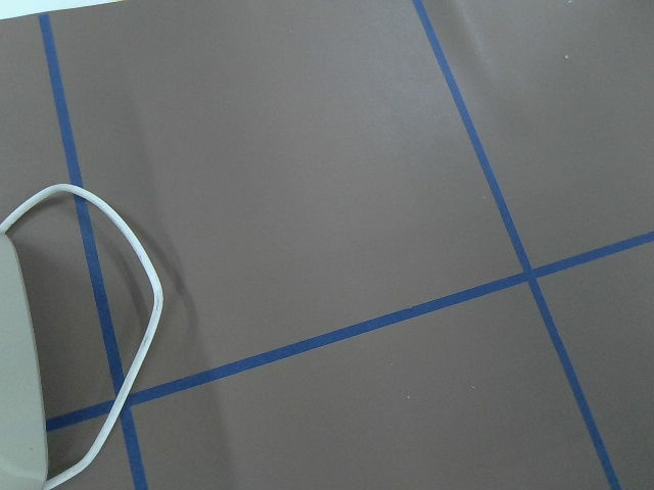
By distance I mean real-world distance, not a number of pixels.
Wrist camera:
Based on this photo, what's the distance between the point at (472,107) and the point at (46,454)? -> 51.6 cm
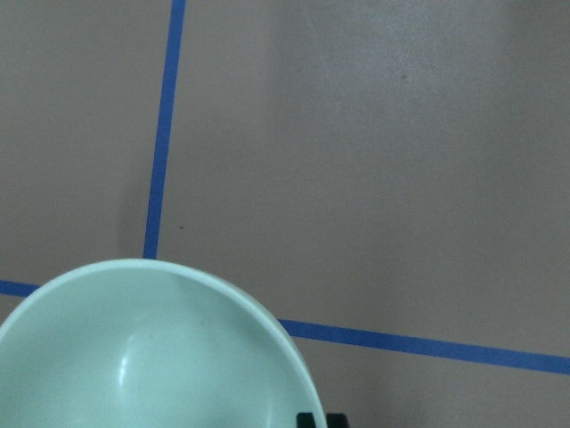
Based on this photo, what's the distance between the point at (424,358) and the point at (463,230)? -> 8.1 cm
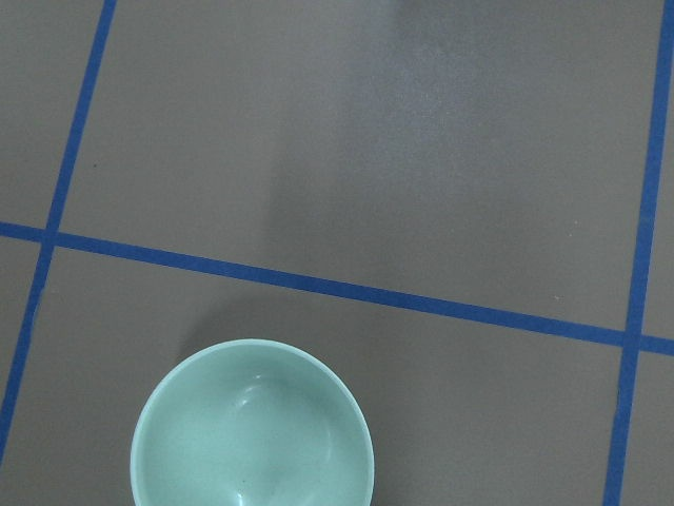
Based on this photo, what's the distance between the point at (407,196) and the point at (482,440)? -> 16.4 cm
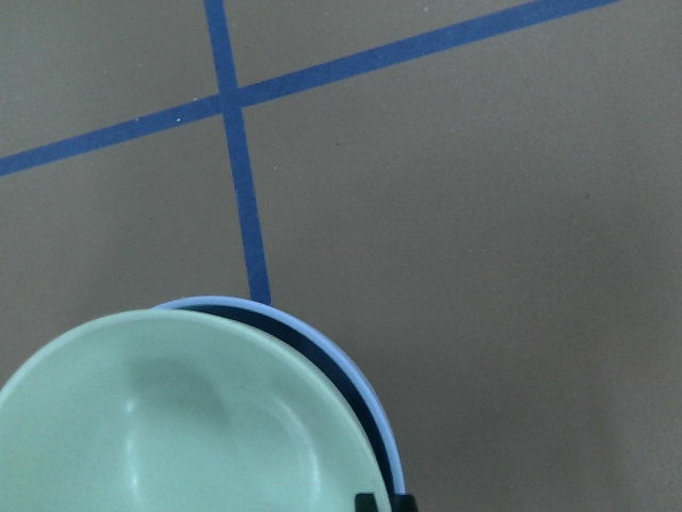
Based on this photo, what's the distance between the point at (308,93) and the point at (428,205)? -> 7.6 cm
